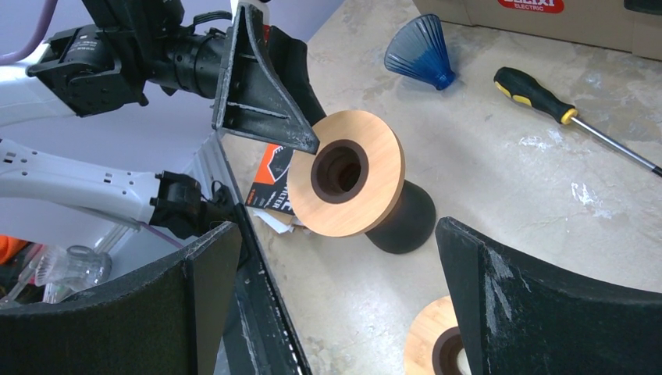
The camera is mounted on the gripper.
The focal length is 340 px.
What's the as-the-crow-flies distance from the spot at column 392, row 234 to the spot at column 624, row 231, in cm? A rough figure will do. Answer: About 21cm apart.
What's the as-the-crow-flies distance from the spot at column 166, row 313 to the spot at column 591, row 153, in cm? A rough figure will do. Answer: About 39cm apart.
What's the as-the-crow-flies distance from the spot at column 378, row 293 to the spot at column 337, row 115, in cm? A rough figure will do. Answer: About 22cm apart.
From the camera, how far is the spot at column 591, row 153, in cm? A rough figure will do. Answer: 33cm from the camera.
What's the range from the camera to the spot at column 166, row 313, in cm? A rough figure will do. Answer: Estimated at 9cm.
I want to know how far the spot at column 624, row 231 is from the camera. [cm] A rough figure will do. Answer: The spot at column 624, row 231 sits about 29cm away.
